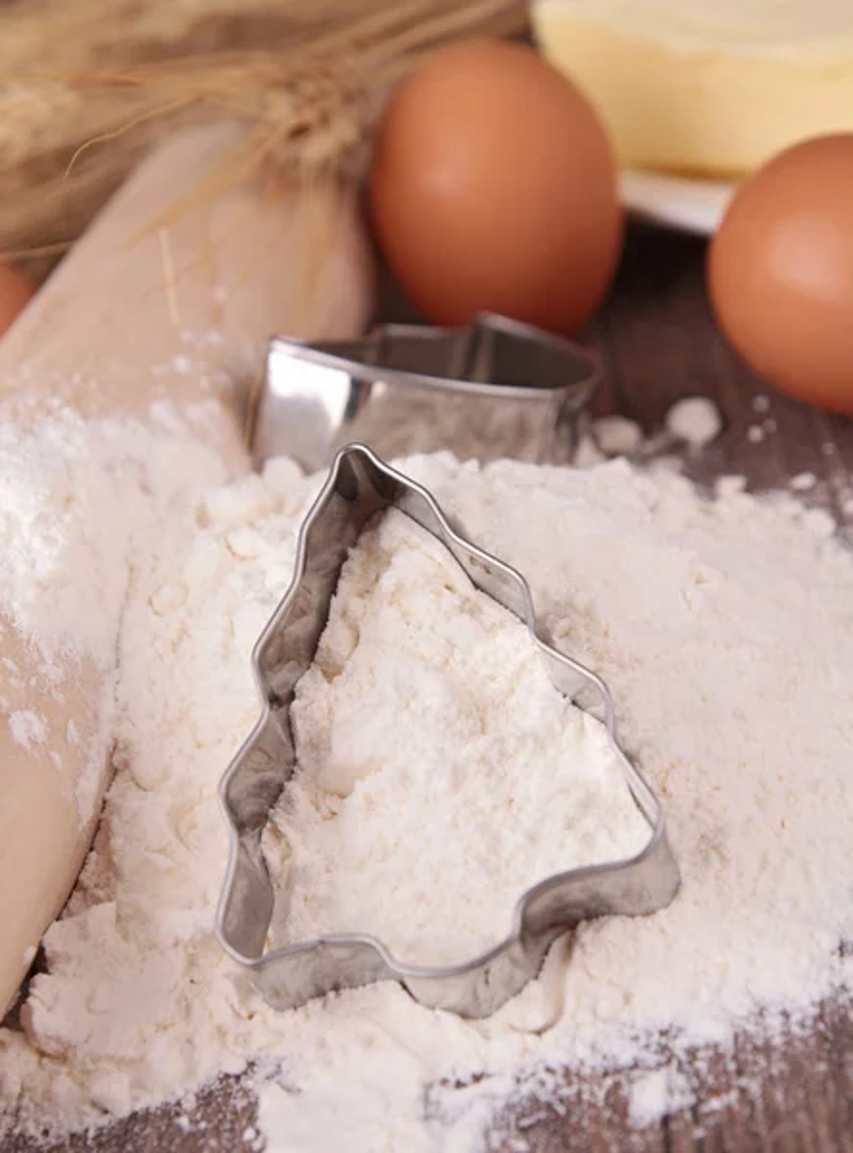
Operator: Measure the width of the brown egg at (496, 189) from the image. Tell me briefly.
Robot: 4 cm wide.
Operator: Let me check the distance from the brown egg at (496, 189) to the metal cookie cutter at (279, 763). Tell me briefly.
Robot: Best guess: 13 cm.
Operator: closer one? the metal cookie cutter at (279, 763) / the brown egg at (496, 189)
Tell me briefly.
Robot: The nearer one is the metal cookie cutter.
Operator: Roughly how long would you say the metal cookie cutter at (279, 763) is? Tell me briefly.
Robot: It's 7 cm long.
